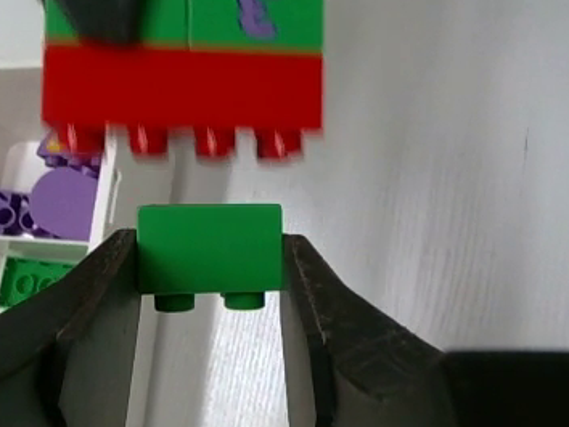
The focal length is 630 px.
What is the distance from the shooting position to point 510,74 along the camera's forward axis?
354mm

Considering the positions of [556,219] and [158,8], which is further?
[556,219]

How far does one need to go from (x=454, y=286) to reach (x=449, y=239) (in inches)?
0.96

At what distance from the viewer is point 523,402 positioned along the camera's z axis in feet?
0.11

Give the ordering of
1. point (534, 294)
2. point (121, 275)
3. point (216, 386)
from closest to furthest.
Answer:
1. point (121, 275)
2. point (534, 294)
3. point (216, 386)

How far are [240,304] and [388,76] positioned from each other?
258mm

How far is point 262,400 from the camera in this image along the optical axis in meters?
0.34

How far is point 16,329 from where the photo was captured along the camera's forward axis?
3.40 inches

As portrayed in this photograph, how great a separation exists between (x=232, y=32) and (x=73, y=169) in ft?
0.81

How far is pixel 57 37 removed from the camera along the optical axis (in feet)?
0.44

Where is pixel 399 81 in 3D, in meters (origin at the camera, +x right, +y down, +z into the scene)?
(0.066, -0.077, 0.367)

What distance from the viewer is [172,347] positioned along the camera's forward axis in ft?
1.17

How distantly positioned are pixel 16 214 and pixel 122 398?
0.28 metres

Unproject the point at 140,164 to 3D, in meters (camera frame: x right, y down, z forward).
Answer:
(-0.076, -0.026, 0.328)

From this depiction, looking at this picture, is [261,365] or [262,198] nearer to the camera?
[261,365]

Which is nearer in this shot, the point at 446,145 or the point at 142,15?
the point at 142,15

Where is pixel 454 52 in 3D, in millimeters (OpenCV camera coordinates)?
(96, -93, 364)

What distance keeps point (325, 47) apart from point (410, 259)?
0.14 meters

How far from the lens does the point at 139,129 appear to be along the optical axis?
0.450 feet

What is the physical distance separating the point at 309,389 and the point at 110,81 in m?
0.08

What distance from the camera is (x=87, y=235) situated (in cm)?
34.3

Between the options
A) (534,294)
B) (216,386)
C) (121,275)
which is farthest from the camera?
(216,386)

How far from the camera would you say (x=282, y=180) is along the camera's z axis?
1.207 feet
